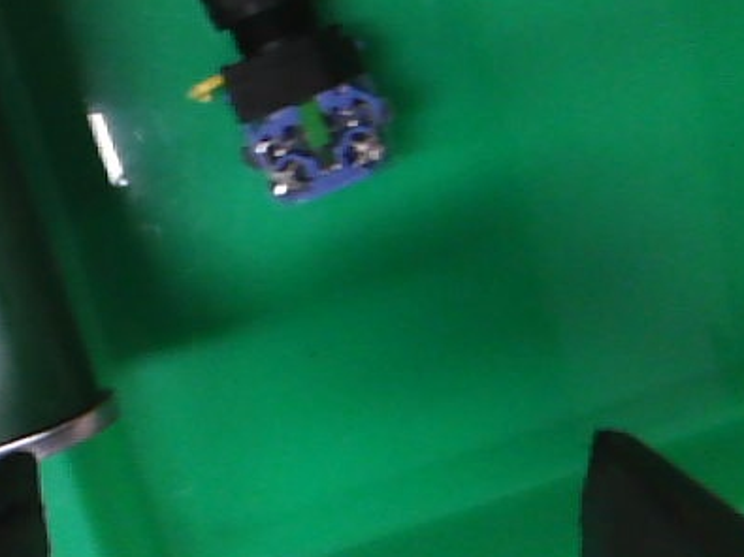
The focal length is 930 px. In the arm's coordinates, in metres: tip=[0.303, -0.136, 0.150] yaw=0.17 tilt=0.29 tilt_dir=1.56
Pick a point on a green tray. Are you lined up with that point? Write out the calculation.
Green tray: pixel (637, 221)
Spot straight below the gripper: (297, 340)
Error right in the picture ~ 0.095 m
Error up in the picture ~ 0.030 m
Picture right, in the arm's axes = (cos(yaw), sin(yaw)) = (cos(0.17), sin(0.17)) = (0.986, 0.169)
Picture up, in the arm's axes = (-sin(yaw), cos(yaw)) = (-0.169, 0.986)
Move = error right * picture right + error up * picture up = 0.095 * (0.986, 0.169) + 0.030 * (-0.169, 0.986) = (0.089, 0.046) m
Goal = tip + move = (0.303, -0.136) + (0.089, 0.046) = (0.392, -0.090) m
Distance to move = sqrt(0.089**2 + 0.046**2) = 0.100 m
Lined up (within 0.02 m)? 0.100 >= 0.02, so no
